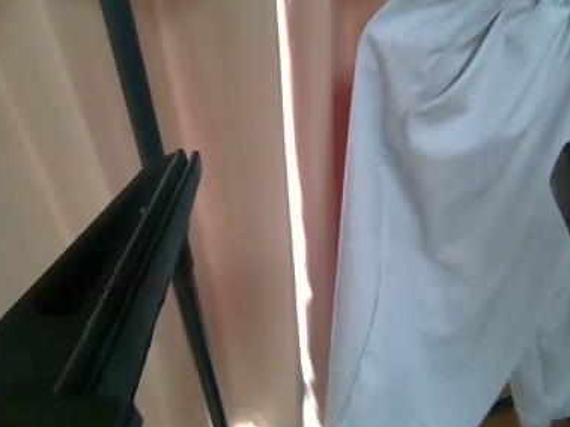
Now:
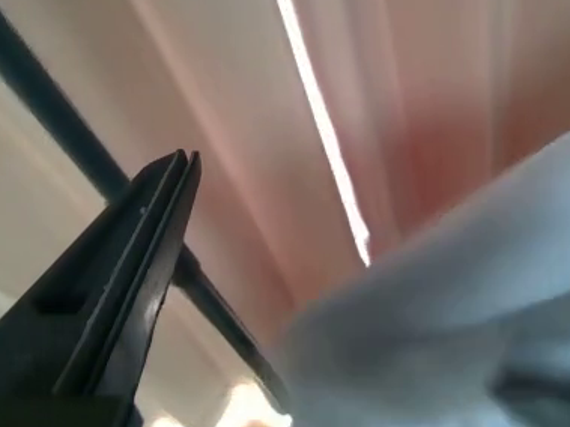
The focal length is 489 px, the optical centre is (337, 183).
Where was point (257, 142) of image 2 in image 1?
[237, 191]
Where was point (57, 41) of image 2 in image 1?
[110, 76]
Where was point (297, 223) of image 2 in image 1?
[249, 274]
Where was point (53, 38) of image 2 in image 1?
[108, 73]
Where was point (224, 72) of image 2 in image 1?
[226, 127]
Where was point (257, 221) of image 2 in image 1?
[214, 268]
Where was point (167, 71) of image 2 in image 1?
[180, 118]
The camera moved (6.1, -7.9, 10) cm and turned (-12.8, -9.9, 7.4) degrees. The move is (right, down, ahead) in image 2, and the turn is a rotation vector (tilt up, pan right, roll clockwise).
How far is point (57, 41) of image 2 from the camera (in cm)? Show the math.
In image 1: (110, 76)
Lens distortion: small
Corrected for the turn = (110, 76) rotated by (12.8, 9.9, -7.4) degrees = (176, -9)
Shift in x = 176 - 57 = 119 px
Pixels from centre = 176 - 337 = -161 px
Depth = (focal length · move right - pixels from centre · move ahead) / shift = (489 · 6.1 - (-161) · 10) / 119 = (2982.9 - (-1610)) / 119 = 4592.9 / 119 = 38.6 cm
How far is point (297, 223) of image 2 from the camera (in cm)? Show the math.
In image 1: (249, 274)
Lens distortion: small
Corrected for the turn = (249, 274) rotated by (12.8, 9.9, -7.4) degrees = (340, 168)
Shift in y = 168 - 223 = -55 px
Pixels from centre = 168 - 183 = -15 px
Depth = (focal length · move down - pixels from centre · move ahead) / shift = (489 · (-7.9) - (-15) · 10) / (-55) = (-3863.1 - (-150)) / (-55) = -3713.1 / (-55) = 67.5 cm
